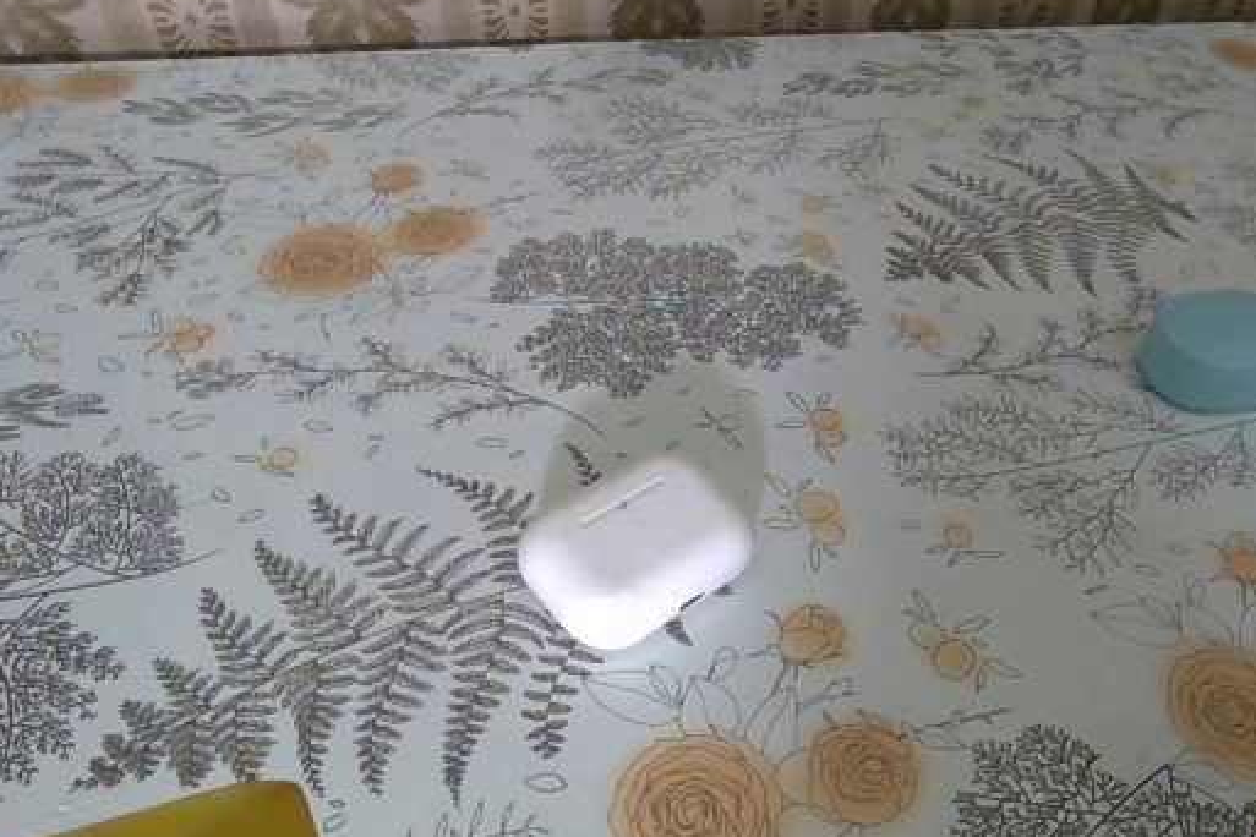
Operator: Looking at the white case seen at column 637, row 551, how wide is it? No need to be exact.
Robot: roughly 5 cm
Operator: How far are the white case seen at column 637, row 551 and the blue case seen at column 1227, row 351 from each other? No need to be exact.
Robot: roughly 21 cm
Operator: Give me the depth of the blue case seen at column 1227, row 351. No need to be exact.
Robot: roughly 32 cm
